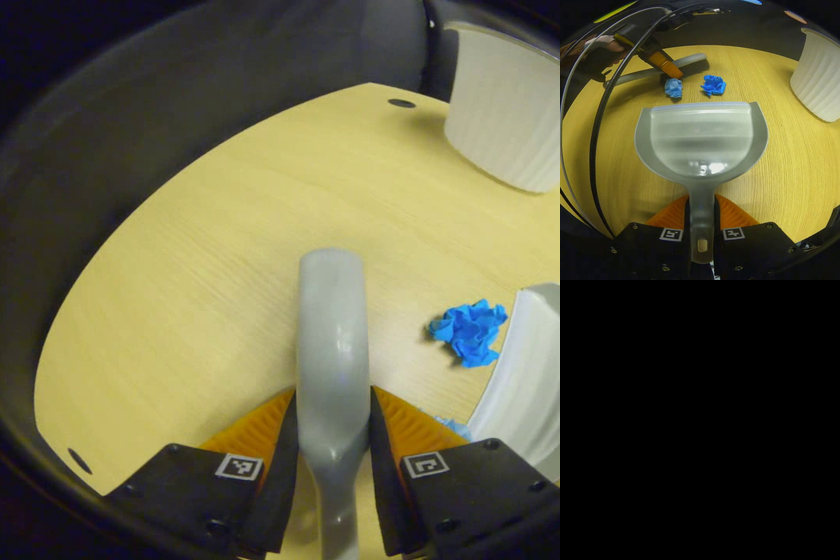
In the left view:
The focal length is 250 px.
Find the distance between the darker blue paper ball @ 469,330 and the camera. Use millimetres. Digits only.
139
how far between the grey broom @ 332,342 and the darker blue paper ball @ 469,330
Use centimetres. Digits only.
11
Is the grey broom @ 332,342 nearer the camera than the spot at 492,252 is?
Yes.
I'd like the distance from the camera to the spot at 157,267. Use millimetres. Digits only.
242
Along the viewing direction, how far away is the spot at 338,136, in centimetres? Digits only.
28
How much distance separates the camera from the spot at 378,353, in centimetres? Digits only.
16
